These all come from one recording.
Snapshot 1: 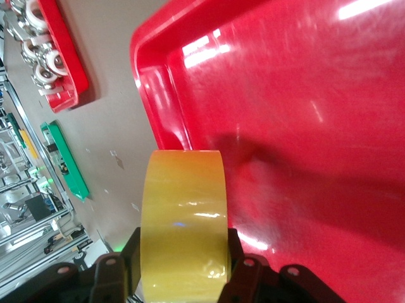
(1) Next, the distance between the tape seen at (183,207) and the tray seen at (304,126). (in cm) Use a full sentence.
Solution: Between the tape seen at (183,207) and the tray seen at (304,126), the distance is 9.6 cm.
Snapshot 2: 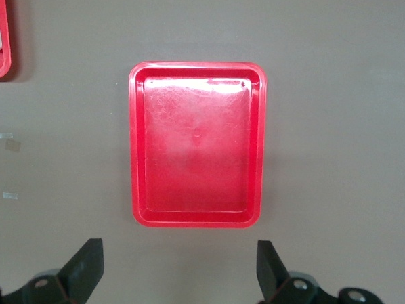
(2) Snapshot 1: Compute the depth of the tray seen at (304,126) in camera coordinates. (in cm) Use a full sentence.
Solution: The estimated depth of the tray seen at (304,126) from the camera is 16.2 cm.
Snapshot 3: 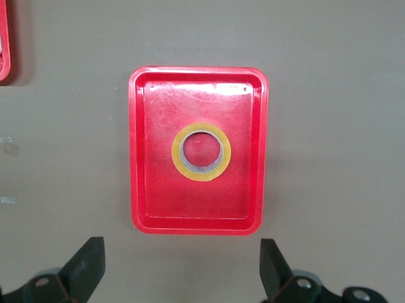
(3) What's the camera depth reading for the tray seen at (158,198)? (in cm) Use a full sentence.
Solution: Seen from the camera, the tray seen at (158,198) lies at a depth of 56.2 cm.
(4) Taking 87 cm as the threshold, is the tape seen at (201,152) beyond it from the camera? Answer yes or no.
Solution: No
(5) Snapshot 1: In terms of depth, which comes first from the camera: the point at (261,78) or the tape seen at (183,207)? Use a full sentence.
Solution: The point at (261,78) and the tape seen at (183,207) differ in depth, and the closer of them is the tape seen at (183,207).
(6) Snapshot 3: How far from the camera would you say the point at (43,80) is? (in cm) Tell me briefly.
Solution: The point at (43,80) is at a depth of 53.0 cm.
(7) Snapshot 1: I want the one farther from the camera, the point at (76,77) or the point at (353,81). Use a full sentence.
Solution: As for the point at (76,77) and the point at (353,81), the farther away is the point at (76,77).
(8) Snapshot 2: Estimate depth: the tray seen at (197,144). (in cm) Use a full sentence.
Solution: The z-distance from the camera to the tray seen at (197,144) is 54.7 cm.
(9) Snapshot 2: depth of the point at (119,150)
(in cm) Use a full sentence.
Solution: The picture puts the point at (119,150) at a depth of 55.0 cm.
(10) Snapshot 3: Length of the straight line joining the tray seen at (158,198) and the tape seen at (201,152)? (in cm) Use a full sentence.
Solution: The vector from the tray seen at (158,198) to the tape seen at (201,152) has a length of 13.2 cm.
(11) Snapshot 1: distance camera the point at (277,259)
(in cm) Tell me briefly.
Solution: The point at (277,259) is at a depth of 23.9 cm.
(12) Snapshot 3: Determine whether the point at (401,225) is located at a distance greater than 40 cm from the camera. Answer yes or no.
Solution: Yes
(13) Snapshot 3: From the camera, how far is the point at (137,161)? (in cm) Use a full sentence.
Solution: The camera is separated from the point at (137,161) by 52.6 cm.
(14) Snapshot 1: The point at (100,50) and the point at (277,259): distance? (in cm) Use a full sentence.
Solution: The distance of the point at (100,50) from the point at (277,259) is about 35.7 cm.
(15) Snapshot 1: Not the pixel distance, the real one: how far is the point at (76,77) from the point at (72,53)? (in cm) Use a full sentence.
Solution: The distance from the point at (76,77) to the point at (72,53) is 4.1 cm.
